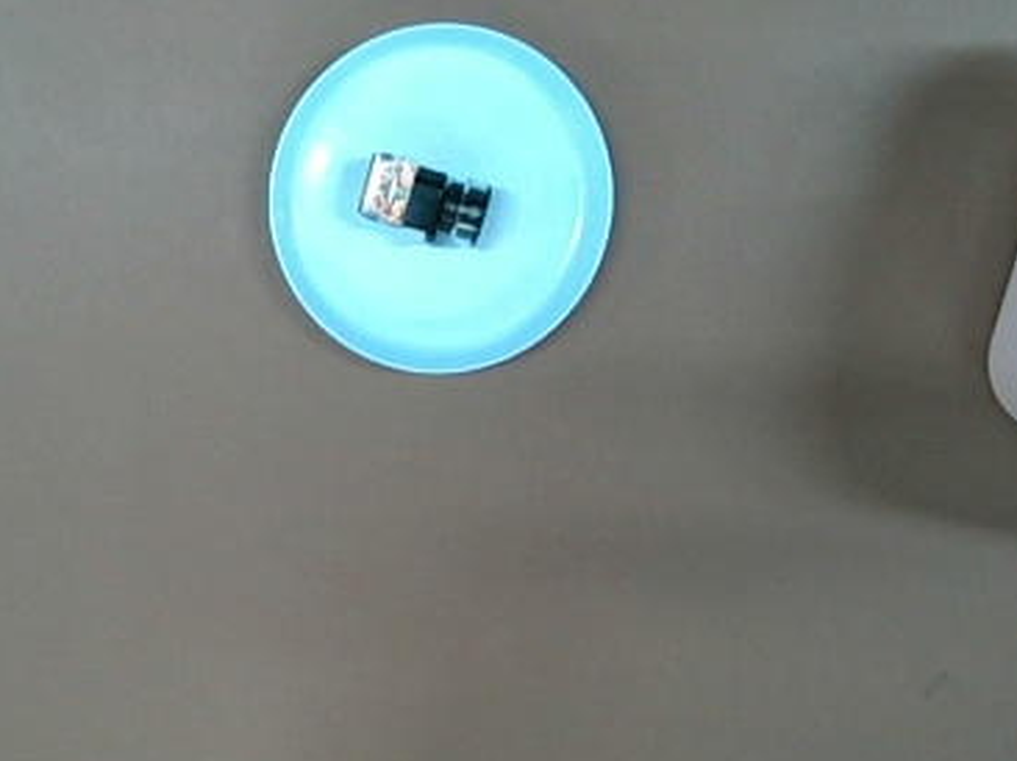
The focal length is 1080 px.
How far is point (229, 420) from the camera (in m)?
0.631
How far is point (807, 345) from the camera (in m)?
0.604
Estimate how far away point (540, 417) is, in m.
0.621
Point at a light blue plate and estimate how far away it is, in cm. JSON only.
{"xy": [454, 98], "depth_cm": 58.1}
